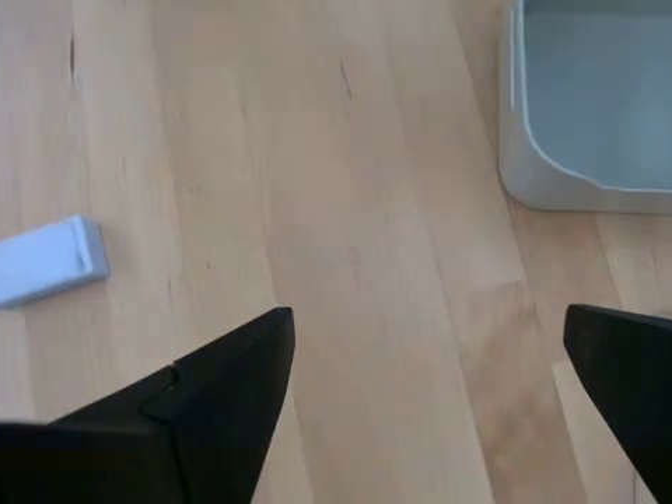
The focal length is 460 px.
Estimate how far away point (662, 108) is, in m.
0.269
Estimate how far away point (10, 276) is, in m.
0.245
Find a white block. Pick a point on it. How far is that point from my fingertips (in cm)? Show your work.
Where the fingertips would meet: at (437, 330), depth ≈ 10.9 cm
White block: at (48, 259), depth ≈ 24.6 cm
Ahead = object depth − fingertip depth = 24.6 − 10.9 = 13.7 cm
Right of the fingertips ≈ -19.8 cm
Down from the fingertips ≈ -1.4 cm
Straight-line distance = √(ahead² + right² + down²) = √(13.7² + (-19.8)² + (-1.4)²) = 24.1 cm
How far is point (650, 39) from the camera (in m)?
0.276
